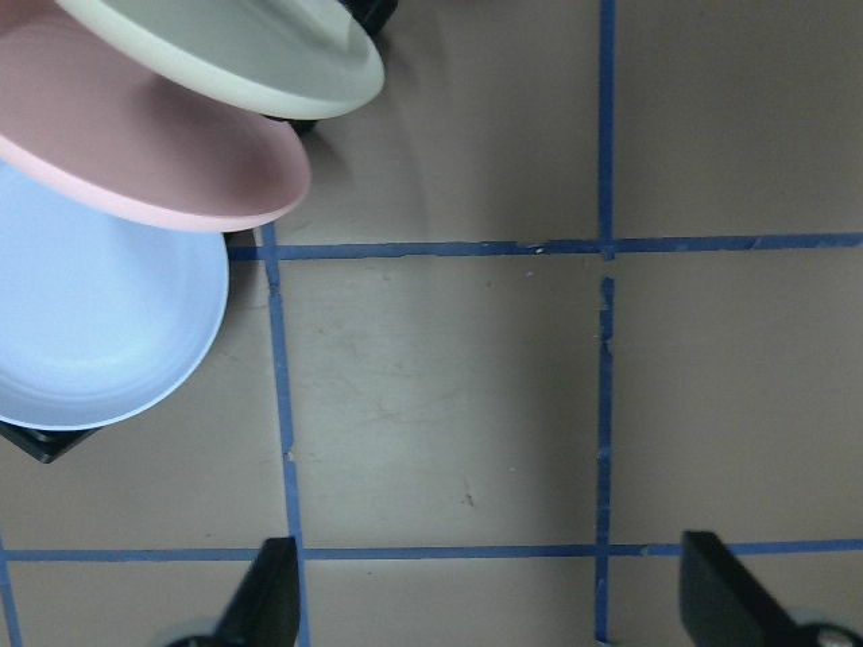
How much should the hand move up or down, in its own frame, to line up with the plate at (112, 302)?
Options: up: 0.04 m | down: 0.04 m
up: 0.04 m
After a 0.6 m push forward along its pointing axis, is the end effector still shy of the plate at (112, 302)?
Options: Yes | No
No
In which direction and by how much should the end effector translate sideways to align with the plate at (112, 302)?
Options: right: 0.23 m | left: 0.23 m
left: 0.23 m
